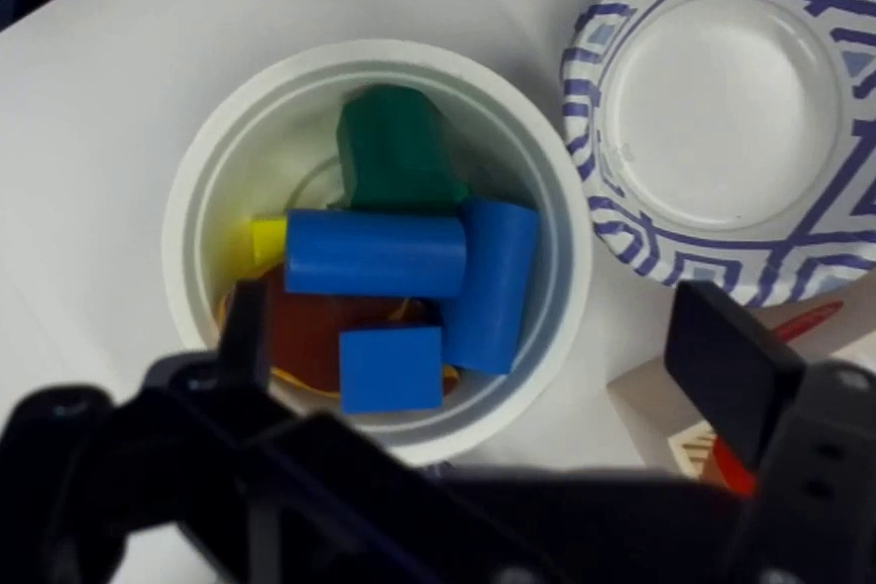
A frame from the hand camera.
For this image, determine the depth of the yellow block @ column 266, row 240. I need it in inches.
11.6
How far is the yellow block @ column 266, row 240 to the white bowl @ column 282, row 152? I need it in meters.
0.036
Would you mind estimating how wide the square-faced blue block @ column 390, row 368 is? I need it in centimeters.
3.8
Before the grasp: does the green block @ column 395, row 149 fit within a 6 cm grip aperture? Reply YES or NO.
YES
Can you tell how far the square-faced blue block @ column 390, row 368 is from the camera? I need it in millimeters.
273
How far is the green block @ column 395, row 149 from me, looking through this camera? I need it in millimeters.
270
